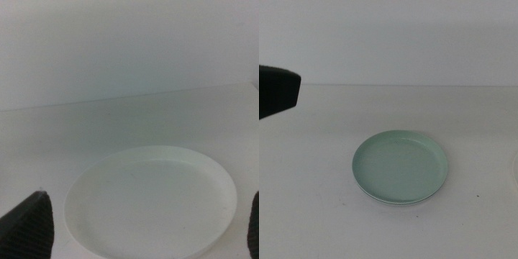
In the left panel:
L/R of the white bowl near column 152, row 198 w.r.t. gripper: right
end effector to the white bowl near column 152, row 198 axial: 0.220 meters
